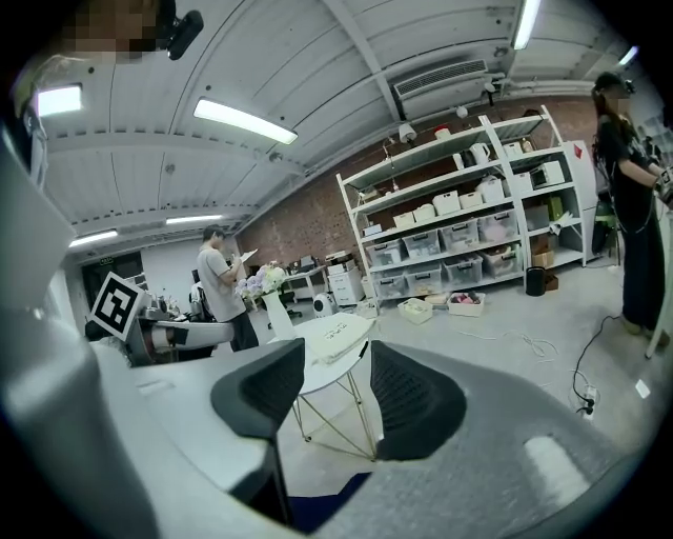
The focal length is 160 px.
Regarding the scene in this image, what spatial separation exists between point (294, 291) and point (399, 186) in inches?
128.57

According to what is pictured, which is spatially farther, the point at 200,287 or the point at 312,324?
the point at 200,287

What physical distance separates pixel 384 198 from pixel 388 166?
1.444 feet

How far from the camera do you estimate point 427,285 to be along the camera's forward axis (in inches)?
66.92

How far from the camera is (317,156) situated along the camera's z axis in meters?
2.768

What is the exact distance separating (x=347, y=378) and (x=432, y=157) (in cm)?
267.3

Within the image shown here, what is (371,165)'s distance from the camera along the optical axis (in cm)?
237.1

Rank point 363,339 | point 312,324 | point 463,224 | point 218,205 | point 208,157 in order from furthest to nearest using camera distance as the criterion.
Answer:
point 218,205 > point 208,157 > point 463,224 > point 312,324 > point 363,339

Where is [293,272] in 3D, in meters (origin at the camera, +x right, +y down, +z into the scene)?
(-0.891, 0.187, 3.324)

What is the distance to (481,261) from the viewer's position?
1345mm

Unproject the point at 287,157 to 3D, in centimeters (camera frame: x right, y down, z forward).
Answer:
(-88.0, -193.7, 254.1)

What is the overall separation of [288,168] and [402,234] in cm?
228.1

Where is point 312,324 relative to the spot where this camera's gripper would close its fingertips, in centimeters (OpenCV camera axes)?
(-10.7, 25.3, 65.3)

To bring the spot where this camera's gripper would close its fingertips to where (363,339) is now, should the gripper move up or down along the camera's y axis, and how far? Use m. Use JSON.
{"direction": "down", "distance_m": 0.211}

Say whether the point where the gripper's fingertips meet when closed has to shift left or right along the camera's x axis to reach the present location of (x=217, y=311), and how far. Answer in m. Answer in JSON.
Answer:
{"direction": "left", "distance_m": 1.004}

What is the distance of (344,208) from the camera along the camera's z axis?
281.8 centimetres

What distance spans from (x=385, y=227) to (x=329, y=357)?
2.330m

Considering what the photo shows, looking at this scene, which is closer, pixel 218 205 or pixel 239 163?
pixel 239 163

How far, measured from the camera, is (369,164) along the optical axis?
238.1cm

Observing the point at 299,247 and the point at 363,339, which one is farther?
the point at 299,247

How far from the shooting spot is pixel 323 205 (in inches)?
119.12

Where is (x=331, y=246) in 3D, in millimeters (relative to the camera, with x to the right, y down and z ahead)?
(-80, -327, 3141)

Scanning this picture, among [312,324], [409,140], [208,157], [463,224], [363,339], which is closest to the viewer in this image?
[363,339]

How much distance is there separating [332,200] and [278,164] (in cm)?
117.5

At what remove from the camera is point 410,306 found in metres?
1.709

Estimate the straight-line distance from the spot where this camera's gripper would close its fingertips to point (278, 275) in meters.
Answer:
0.574

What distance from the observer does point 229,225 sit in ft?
14.884
